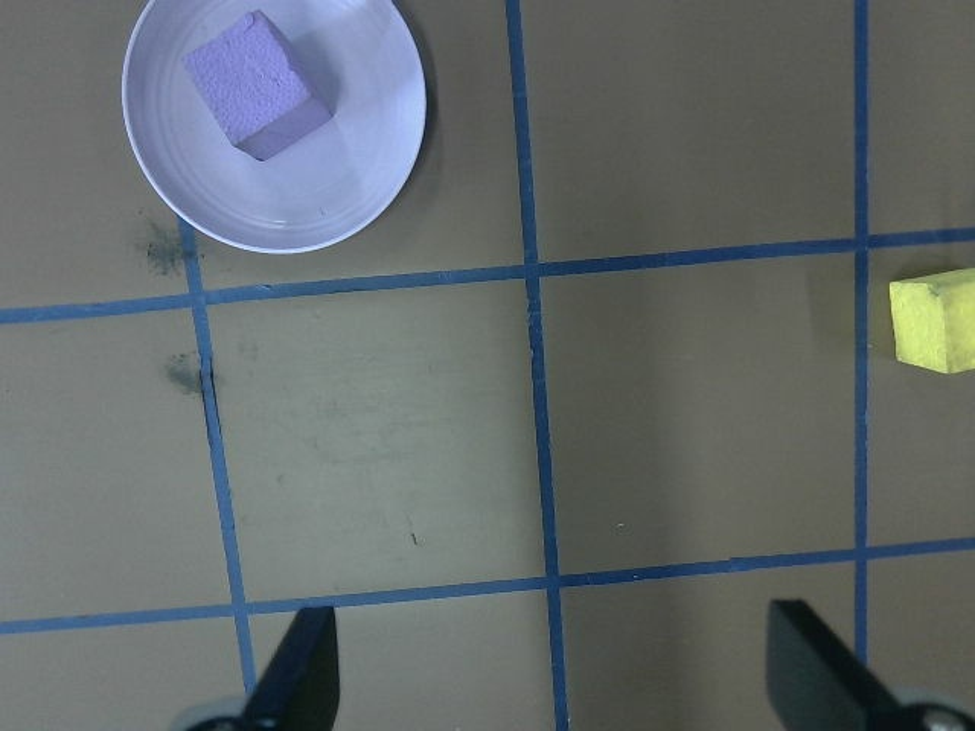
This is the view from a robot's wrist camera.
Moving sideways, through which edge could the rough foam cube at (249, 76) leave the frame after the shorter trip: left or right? left
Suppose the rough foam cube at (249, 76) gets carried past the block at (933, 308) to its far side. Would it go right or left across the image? right
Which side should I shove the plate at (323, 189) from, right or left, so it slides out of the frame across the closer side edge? right
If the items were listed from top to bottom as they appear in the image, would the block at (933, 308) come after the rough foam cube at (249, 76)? yes
